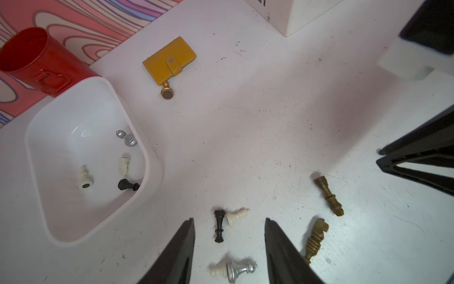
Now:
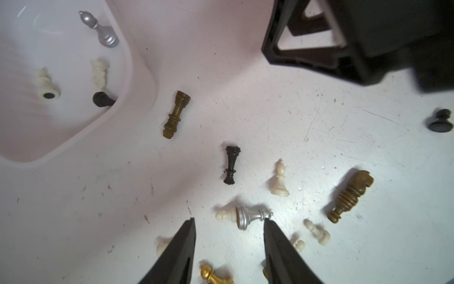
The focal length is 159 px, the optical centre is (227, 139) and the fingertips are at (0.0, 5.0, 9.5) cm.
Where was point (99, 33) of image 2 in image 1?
[125, 139]
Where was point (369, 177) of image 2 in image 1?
[325, 223]
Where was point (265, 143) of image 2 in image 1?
[244, 204]
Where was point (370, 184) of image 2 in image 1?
[327, 229]
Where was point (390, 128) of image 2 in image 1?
[334, 182]
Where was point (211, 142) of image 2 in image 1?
[204, 208]
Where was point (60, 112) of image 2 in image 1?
[92, 197]
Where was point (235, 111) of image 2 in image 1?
[220, 182]
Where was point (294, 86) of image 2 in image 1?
[260, 159]
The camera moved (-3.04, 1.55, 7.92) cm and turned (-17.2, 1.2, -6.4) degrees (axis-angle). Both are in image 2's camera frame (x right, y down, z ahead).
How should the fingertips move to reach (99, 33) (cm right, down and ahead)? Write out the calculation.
Match in image 1: (125, 139)
Lens distortion: small, but non-square pixels can throw off triangulation
Depth by eye ≈ 19.8 cm
Right of the camera ≈ -16.1 cm
Down from the camera ≈ -12.4 cm
Offset = (right, down, depth) − fingertips = (-16.1, -12.4, 19.8) − (0.0, 5.0, 9.5) = (-16.1, -17.4, 10.3) cm
Is that point where the fingertips would close? no
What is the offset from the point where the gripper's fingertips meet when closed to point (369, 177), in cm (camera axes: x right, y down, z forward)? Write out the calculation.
Match in image 1: (325, 223)
Lens distortion: small
Corrected for the turn = (325, 223) rotated by (17.2, -1.2, 6.4) degrees = (304, 177)
Parallax in x = 304 − 369 = -65 px
Pixels from centre = 304 − 227 = 77 px
Depth = (focal length × move right − pixels from centre × move ahead) ÷ parallax = (159 × (-3.04) − 77 × 7.92) ÷ (-65) = (-483.36 − 609.84) ÷ (-65) = -1093.2 ÷ (-65) = 16.8 cm
Right of the camera ≈ 15.1 cm
Down from the camera ≈ 3.8 cm
Offset = (right, down, depth) − fingertips = (15.1, 3.8, 16.8) − (0.0, 5.0, 9.5) = (15.1, -1.2, 7.3) cm
Is that point where the fingertips would close? no
